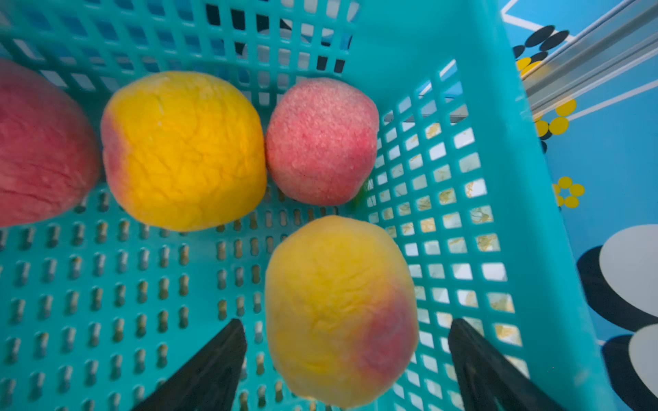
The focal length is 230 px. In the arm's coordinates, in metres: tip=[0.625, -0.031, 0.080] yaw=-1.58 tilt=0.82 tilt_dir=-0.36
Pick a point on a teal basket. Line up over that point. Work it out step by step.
Teal basket: at (120, 293)
Spot straight below the gripper: (343, 332)
Offset right in the picture: about -0.100 m
Offset up in the picture: about 0.011 m
Picture right, in the arm's axes = (cos(yaw), sin(yaw)) = (cos(-1.58), sin(-1.58)) = (-0.009, -1.000)
Picture up, in the arm's axes = (-sin(yaw), cos(yaw)) = (1.000, -0.009)
Move = offset right * picture right + offset up * picture up = -0.100 * (-0.009, -1.000) + 0.011 * (1.000, -0.009) = (0.012, 0.100) m
New position = tip + move = (0.625, -0.031) + (0.012, 0.100) = (0.637, 0.069) m
Length of the move = sqrt(0.012^2 + 0.100^2) = 0.101 m
Lined up already (within 0.02 m)? 0.101 >= 0.02, so no
